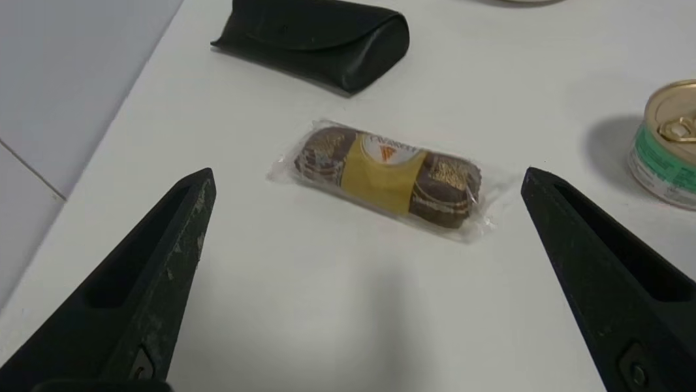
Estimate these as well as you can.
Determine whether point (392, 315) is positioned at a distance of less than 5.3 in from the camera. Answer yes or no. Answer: no
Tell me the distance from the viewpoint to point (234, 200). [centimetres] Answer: approximately 28 cm
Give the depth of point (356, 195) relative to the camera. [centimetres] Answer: approximately 25 cm
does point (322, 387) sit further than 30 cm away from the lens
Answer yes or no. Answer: no
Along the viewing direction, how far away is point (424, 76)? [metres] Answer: approximately 0.32 m
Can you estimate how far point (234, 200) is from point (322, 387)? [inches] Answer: approximately 5 in
